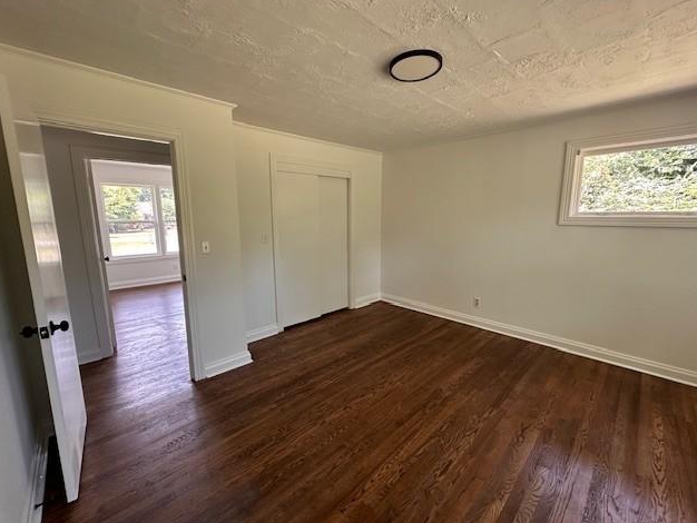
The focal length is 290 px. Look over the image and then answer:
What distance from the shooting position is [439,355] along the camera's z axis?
3057mm

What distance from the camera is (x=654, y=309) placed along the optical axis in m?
2.64

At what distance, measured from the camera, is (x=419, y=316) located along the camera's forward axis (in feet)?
13.7

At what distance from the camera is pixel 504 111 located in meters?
2.69

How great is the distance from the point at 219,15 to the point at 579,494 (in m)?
3.00

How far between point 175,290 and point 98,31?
5.08 m

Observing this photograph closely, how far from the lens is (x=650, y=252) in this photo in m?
2.61

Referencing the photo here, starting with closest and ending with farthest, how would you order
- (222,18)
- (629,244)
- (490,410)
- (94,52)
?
1. (222,18)
2. (94,52)
3. (490,410)
4. (629,244)

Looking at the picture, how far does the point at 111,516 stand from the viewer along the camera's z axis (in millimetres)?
1451

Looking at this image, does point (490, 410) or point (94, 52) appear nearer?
point (94, 52)

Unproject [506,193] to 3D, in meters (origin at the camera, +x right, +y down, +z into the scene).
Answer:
(1.83, -0.80, 3.40)

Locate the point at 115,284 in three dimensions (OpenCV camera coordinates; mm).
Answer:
(-4633, 450, 5870)

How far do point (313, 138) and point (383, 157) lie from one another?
1.36m

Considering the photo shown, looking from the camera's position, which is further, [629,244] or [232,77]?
[629,244]

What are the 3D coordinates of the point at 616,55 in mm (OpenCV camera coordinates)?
(1554, -1199, 1692)

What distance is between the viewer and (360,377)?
266 centimetres

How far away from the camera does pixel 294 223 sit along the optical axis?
3.71 metres

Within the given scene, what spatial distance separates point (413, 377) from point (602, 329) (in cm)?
199

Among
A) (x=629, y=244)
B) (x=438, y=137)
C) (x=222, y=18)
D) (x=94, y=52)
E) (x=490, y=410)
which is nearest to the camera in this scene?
(x=222, y=18)

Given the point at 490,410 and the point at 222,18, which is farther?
the point at 490,410

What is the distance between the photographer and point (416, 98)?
2.35 metres

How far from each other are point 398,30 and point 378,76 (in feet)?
1.64

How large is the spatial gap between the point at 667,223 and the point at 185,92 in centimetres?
408
